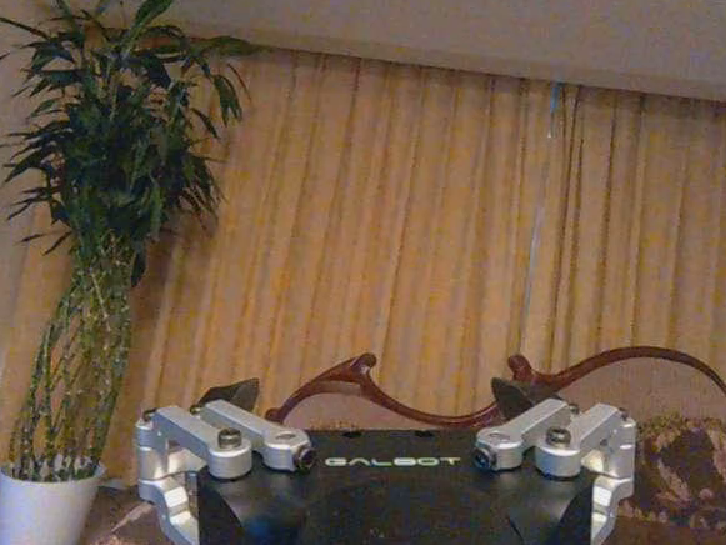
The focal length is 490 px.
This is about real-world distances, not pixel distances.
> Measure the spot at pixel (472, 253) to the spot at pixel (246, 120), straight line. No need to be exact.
about 1.3m
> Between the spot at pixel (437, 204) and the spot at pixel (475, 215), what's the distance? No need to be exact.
about 0.2m
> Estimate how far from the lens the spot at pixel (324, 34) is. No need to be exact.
about 2.2m
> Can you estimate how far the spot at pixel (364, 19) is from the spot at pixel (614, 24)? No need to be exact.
about 1.0m
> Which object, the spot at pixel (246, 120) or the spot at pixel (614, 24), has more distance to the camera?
the spot at pixel (246, 120)
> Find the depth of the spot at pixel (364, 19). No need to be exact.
about 2.1m
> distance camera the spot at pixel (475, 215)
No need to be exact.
about 2.4m
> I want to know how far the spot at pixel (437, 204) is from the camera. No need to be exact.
about 2.4m
